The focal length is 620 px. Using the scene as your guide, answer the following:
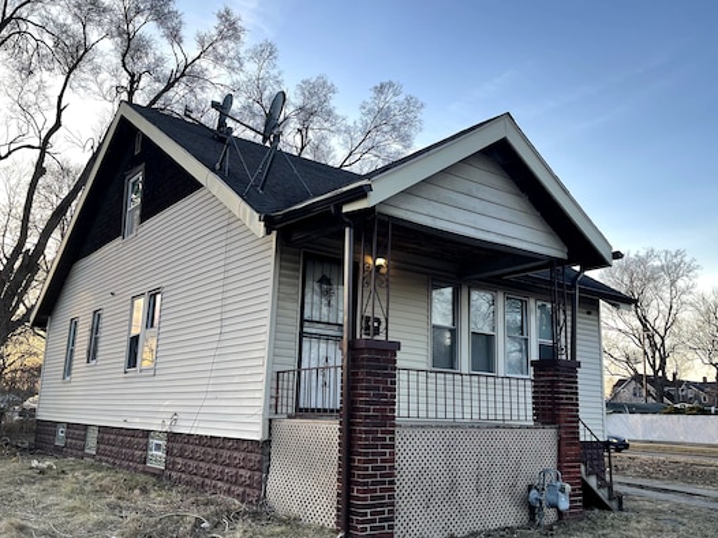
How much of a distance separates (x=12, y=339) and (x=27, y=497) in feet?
68.9

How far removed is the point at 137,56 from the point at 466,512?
22.9m

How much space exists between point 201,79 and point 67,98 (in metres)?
5.18

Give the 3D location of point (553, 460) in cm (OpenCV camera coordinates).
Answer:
(241, 237, 762)

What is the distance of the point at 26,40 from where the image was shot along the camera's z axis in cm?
2219

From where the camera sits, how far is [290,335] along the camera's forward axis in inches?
304

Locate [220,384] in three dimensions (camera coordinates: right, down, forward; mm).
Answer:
(-1844, 1535, 8269)

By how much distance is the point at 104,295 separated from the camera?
1278 cm

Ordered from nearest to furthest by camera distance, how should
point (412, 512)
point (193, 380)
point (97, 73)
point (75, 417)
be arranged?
1. point (412, 512)
2. point (193, 380)
3. point (75, 417)
4. point (97, 73)

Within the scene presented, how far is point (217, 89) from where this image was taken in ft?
84.8

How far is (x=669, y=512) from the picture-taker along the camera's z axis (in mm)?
8761

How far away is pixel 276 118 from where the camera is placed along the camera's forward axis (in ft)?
30.7

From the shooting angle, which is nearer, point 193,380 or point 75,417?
point 193,380

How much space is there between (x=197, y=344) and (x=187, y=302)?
0.83 m

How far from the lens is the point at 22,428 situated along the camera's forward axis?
2218 cm

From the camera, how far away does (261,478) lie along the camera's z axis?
7173 millimetres

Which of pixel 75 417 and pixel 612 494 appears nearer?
pixel 612 494

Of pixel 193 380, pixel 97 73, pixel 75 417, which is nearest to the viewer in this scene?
pixel 193 380

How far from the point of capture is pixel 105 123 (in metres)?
25.0

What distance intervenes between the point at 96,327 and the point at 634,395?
231ft

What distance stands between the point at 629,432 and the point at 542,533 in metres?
28.7

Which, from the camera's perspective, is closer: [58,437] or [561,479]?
[561,479]

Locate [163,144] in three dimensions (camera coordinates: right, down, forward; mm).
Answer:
(-3232, -2062, 10275)
